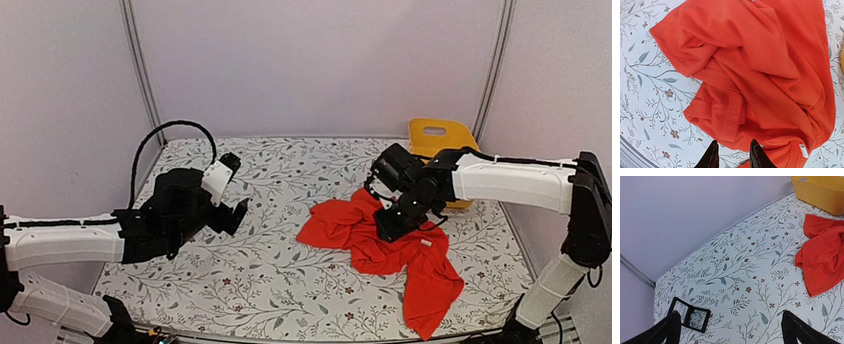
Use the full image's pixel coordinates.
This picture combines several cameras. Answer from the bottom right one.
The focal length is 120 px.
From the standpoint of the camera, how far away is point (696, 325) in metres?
0.292

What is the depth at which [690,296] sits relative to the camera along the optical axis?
379 millimetres

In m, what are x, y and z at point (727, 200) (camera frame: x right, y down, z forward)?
(-0.014, -0.260, 0.496)

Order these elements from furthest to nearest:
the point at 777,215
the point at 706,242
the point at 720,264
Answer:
1. the point at 706,242
2. the point at 777,215
3. the point at 720,264

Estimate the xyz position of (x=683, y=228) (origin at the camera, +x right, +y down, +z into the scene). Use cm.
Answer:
(-20.9, -13.2, 49.1)

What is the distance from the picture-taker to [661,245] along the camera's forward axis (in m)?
0.486

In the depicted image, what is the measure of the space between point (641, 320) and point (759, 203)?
2.561 ft

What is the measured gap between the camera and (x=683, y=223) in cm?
47.8

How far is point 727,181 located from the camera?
0.444 meters

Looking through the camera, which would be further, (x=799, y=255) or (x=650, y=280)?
(x=650, y=280)

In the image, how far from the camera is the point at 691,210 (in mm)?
460

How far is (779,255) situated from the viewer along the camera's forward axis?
0.337 m

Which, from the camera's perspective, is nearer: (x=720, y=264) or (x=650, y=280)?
(x=720, y=264)

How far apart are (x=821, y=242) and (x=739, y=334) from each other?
307 millimetres

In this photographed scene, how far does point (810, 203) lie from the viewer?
1.369 ft

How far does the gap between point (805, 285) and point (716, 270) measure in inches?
11.19

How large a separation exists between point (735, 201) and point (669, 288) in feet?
1.610
